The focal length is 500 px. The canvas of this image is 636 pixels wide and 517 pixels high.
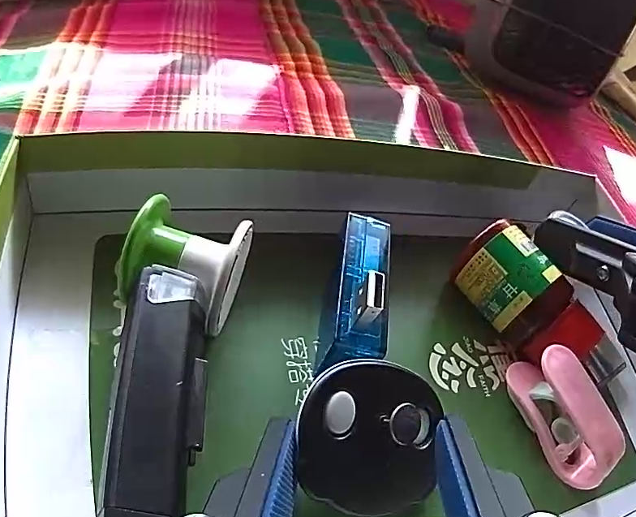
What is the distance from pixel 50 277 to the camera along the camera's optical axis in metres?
0.148

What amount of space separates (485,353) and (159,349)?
115 millimetres

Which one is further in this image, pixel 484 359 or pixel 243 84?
pixel 243 84

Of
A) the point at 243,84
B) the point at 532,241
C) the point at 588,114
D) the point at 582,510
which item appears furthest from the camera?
the point at 588,114

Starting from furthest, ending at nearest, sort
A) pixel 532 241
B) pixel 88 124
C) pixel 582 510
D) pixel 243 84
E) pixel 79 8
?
pixel 79 8
pixel 243 84
pixel 88 124
pixel 532 241
pixel 582 510

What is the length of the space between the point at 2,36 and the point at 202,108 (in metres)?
0.153

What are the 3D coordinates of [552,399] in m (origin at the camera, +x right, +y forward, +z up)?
(0.076, 0.146, -0.045)

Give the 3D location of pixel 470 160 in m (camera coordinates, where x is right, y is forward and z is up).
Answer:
(0.060, 0.190, 0.040)

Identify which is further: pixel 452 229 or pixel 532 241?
pixel 452 229

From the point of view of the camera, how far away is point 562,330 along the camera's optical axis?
153 mm

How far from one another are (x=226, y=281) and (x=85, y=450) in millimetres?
60

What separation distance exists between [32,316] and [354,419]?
4.03 inches

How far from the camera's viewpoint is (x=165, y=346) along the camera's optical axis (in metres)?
0.116

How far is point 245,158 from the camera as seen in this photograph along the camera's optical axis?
0.549 feet

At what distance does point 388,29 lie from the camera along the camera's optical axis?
35.6cm

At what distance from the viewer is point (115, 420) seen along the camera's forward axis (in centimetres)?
10.0

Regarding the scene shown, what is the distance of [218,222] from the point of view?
178 millimetres

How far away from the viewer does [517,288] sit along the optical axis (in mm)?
160

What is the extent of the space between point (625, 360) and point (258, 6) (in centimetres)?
31.9

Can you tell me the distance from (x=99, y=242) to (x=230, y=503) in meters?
0.110

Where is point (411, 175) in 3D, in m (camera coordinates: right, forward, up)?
(0.036, 0.190, 0.032)

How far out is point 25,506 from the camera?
101 mm

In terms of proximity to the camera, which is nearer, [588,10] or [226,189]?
[226,189]
